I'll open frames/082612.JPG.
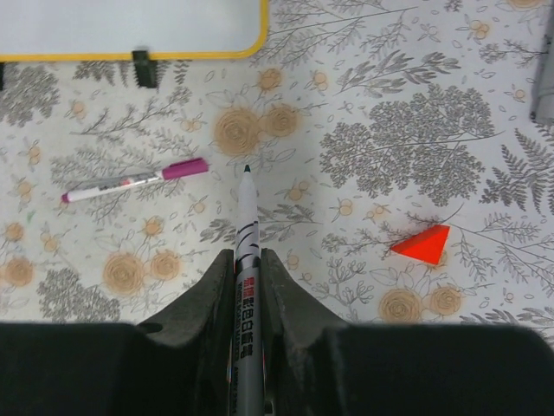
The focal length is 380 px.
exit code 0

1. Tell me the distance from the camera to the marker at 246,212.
Depth: 15.9 centimetres.
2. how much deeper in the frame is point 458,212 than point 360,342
31.3 centimetres behind.
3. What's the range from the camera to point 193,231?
Looks like 34.6 centimetres.
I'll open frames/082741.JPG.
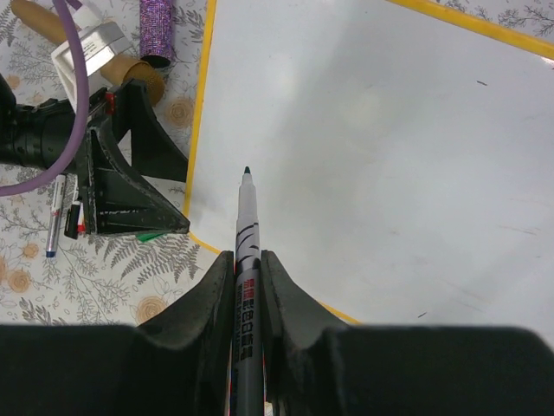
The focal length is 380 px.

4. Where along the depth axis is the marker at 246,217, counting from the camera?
The marker at 246,217 sits about 15.4 centimetres away.
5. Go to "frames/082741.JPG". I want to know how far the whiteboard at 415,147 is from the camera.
The depth is 25.4 centimetres.
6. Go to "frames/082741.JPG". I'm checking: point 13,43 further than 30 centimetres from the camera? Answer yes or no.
Yes
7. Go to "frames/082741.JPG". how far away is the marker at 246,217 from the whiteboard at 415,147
I'd say 15.0 centimetres.
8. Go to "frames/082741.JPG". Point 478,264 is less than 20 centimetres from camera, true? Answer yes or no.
No
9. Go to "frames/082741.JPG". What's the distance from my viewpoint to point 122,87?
34.5 centimetres or so.
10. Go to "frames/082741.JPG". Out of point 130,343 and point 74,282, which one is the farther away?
I'd go with point 74,282.
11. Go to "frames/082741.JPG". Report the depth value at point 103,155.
27.7 centimetres, roughly.
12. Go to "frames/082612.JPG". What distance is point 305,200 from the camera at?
34.6 centimetres or so.
